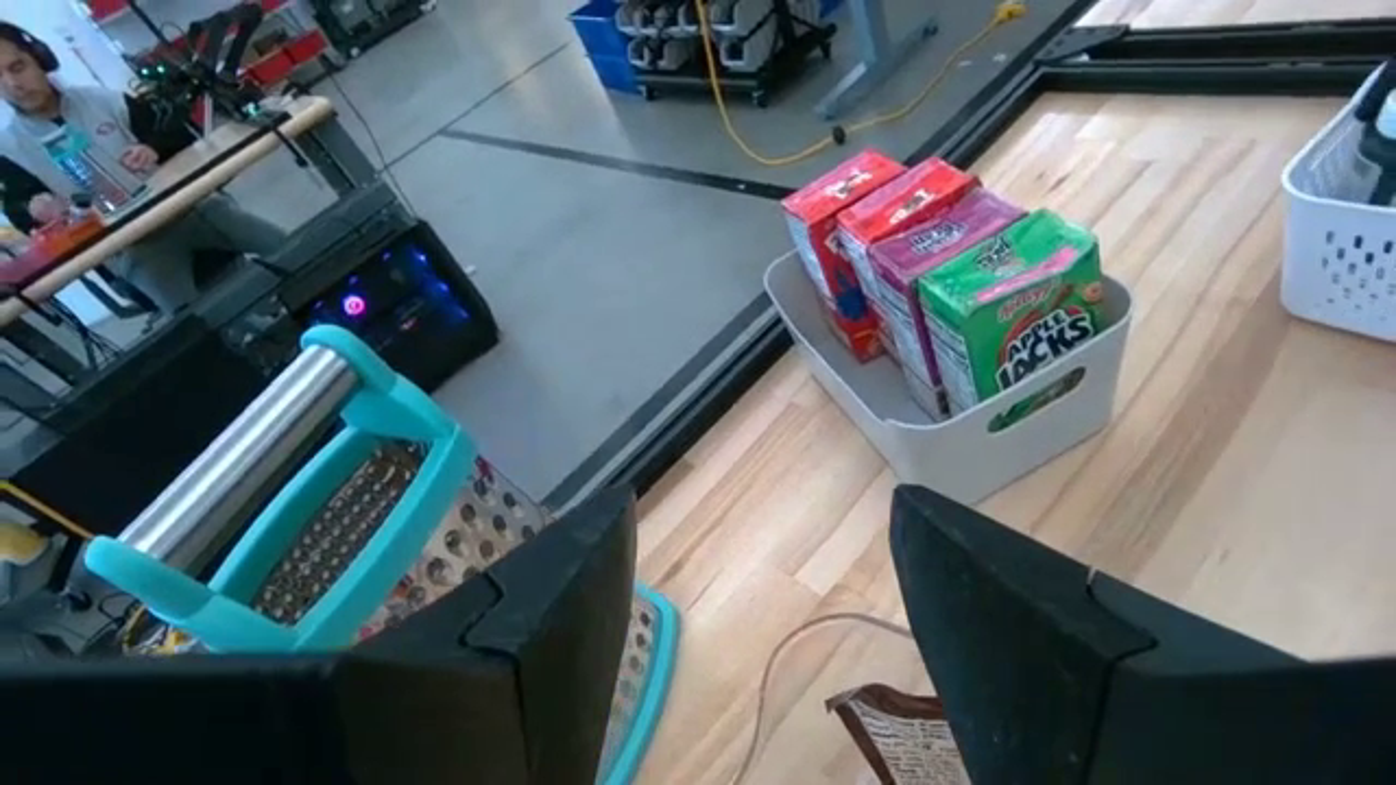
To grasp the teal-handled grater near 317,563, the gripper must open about 7.9 centimetres.
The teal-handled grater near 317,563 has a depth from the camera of 29.9 centimetres.
